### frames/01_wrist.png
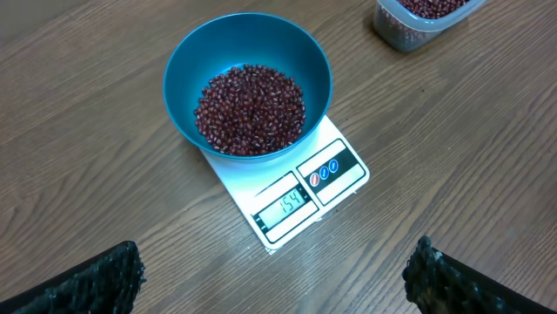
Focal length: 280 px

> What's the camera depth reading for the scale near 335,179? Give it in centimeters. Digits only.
33.6
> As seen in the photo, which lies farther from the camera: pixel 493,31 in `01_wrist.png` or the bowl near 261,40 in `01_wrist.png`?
pixel 493,31 in `01_wrist.png`
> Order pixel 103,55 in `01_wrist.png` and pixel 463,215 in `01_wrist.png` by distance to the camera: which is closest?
pixel 463,215 in `01_wrist.png`
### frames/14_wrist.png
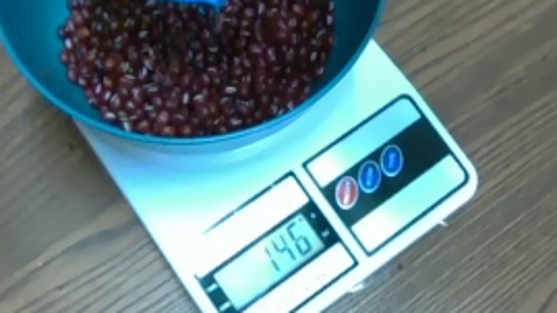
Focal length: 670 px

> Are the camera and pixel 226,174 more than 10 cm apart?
Yes.
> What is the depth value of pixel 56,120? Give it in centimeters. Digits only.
35.8
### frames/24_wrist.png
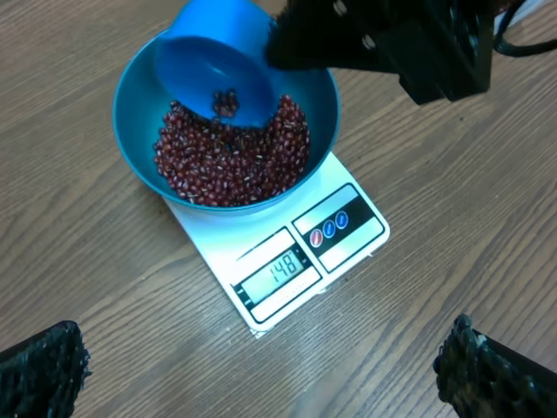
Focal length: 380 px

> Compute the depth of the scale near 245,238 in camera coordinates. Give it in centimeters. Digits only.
32.5
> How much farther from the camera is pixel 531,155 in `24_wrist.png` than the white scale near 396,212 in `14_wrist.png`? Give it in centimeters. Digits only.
5.5
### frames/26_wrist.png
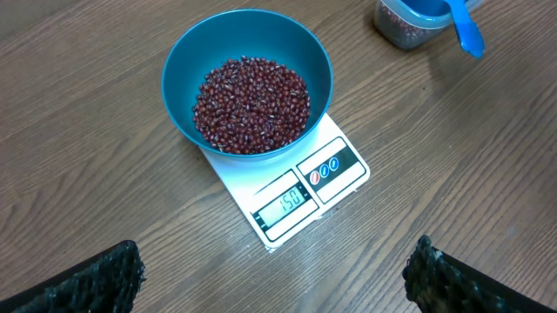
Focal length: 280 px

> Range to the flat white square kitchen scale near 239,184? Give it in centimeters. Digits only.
32.2
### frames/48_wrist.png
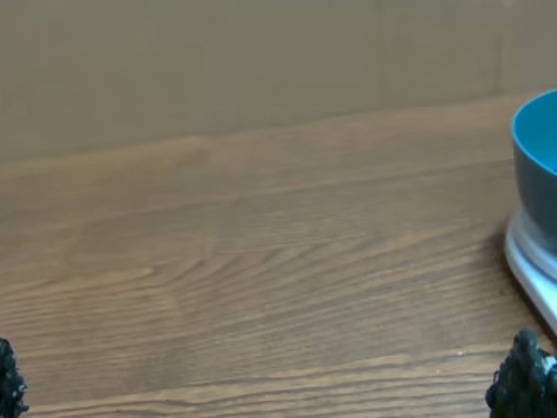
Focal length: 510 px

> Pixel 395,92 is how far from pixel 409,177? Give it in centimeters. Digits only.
17.7
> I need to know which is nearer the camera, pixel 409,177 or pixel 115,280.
pixel 115,280
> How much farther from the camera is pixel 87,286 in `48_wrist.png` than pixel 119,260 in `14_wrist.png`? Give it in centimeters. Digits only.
5.2
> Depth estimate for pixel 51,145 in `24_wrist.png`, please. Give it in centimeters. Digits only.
37.1
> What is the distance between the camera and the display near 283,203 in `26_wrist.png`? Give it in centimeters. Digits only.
32.0
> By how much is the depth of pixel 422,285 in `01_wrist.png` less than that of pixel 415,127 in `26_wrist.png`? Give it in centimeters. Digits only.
28.3
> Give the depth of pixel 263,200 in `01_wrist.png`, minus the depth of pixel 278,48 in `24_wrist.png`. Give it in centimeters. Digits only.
12.3
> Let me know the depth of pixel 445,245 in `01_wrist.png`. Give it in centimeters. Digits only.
32.8
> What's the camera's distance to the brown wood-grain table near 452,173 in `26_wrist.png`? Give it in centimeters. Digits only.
35.4
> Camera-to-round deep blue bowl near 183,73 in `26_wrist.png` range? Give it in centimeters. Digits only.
30.1
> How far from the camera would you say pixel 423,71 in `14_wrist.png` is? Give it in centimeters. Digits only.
37.7
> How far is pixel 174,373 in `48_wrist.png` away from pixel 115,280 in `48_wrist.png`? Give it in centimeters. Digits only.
11.3
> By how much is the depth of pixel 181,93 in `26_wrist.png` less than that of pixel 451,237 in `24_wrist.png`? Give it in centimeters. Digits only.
5.5
